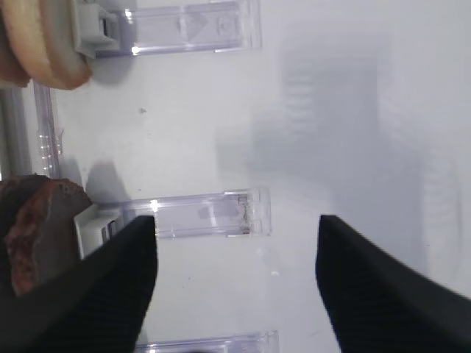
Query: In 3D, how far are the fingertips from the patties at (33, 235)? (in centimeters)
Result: approx. 14.7 cm
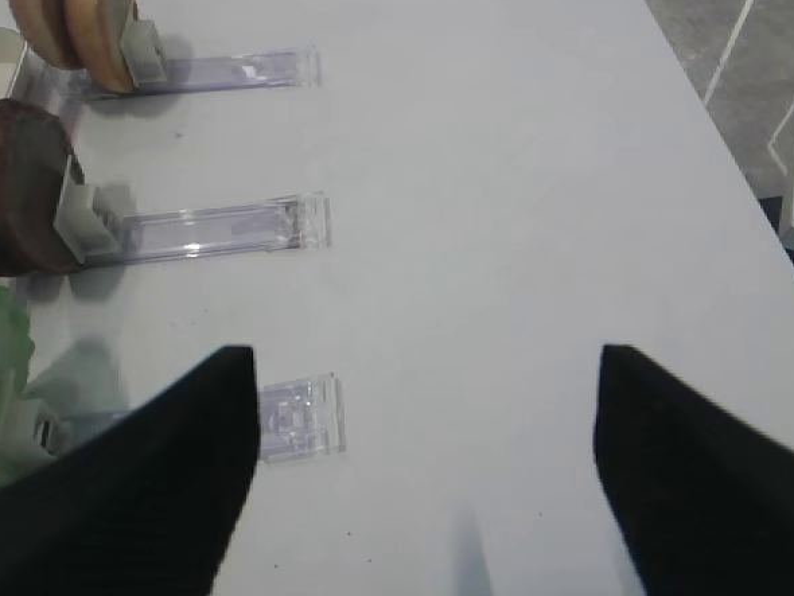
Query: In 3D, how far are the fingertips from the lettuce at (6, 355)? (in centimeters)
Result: approx. 24.8 cm
